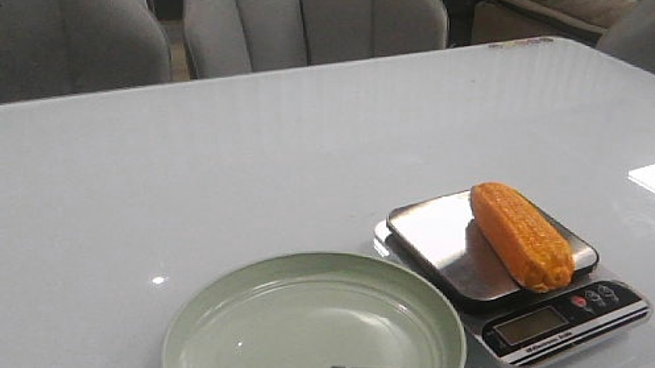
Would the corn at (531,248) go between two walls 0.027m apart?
Nope.
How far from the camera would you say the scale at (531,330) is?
About 0.463m from the camera.
